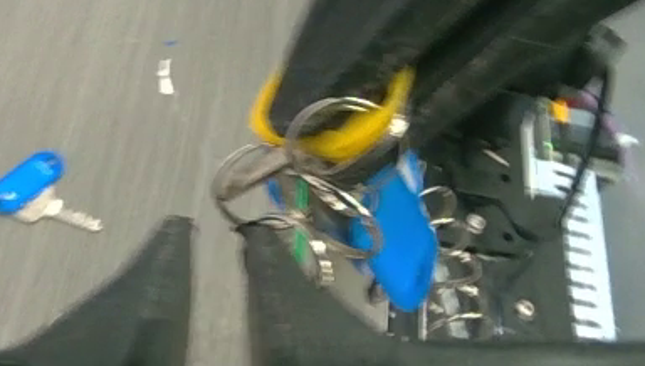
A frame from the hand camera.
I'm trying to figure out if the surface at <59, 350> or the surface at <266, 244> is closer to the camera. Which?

surface at <59, 350>

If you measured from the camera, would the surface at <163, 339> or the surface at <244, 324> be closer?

surface at <163, 339>

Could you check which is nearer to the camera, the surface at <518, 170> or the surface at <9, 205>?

surface at <9, 205>

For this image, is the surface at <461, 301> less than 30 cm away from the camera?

Nope

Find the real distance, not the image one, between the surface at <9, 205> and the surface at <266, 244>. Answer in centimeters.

31.5

